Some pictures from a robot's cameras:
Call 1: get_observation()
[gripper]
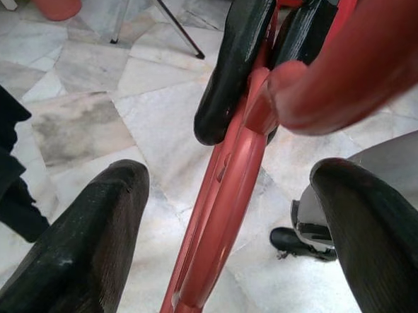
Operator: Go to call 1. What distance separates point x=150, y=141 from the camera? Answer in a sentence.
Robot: Point x=150, y=141 appears at a camera distance of 103.2 cm.
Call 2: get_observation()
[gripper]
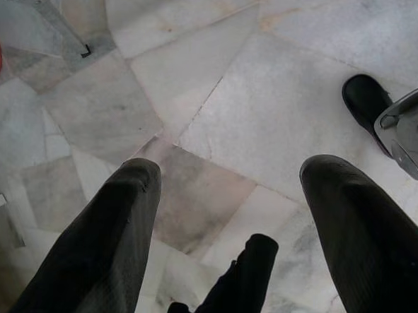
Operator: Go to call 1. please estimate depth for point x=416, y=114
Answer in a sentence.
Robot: Point x=416, y=114 is at a depth of 99.8 cm.
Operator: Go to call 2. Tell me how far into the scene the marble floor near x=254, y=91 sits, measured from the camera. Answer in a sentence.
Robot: The estimated depth of the marble floor near x=254, y=91 from the camera is 66.4 cm.
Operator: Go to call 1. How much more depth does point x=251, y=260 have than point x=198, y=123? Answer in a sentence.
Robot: From the camera, point x=251, y=260 is more distant than point x=198, y=123 by 68.7 cm.
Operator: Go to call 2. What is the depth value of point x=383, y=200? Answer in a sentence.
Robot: From where the picture was taken, point x=383, y=200 is about 6.8 cm away.
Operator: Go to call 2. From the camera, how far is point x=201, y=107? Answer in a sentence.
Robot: Point x=201, y=107 appears at a camera distance of 72.2 cm.
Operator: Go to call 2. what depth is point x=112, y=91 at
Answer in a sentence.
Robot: In camera coordinates, point x=112, y=91 has a depth of 74.0 cm.
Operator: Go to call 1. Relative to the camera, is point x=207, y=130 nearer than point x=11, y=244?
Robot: yep
